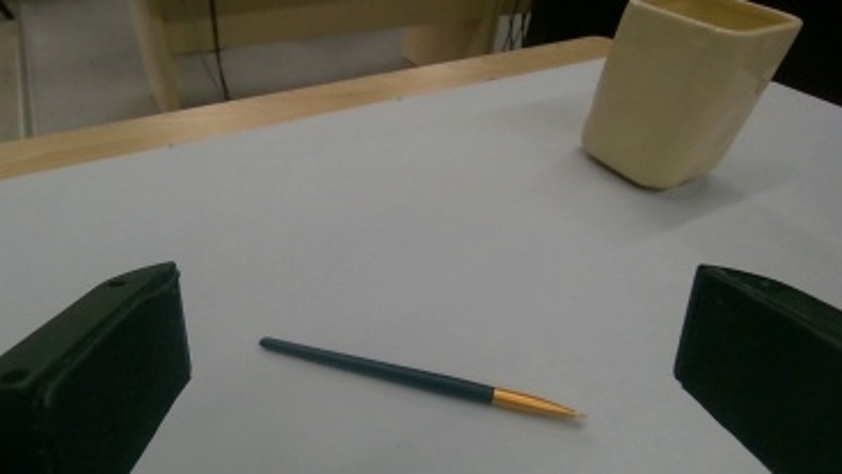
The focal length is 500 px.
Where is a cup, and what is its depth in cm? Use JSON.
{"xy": [698, 51], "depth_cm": 29.4}
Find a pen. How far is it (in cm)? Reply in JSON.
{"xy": [458, 388], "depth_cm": 22.3}
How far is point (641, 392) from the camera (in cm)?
23.4
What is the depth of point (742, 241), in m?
0.323
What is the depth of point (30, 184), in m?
0.321
